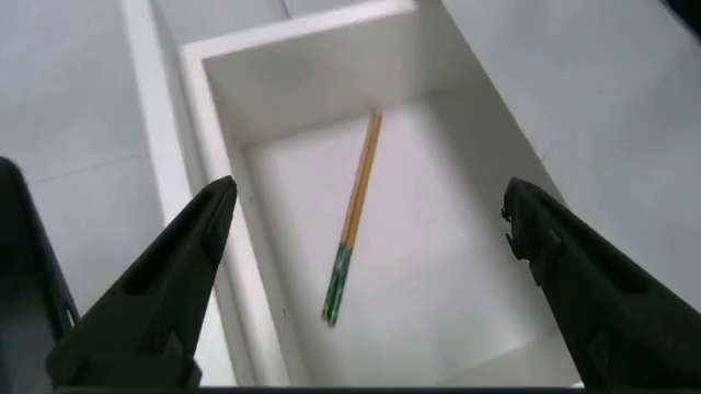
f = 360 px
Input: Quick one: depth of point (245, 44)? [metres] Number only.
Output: 0.266
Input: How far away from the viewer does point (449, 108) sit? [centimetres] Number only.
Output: 36.1
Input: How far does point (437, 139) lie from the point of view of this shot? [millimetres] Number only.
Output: 352
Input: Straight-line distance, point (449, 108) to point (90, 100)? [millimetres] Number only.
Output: 779
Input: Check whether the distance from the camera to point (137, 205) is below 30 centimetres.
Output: no
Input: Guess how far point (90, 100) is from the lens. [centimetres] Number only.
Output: 76.5
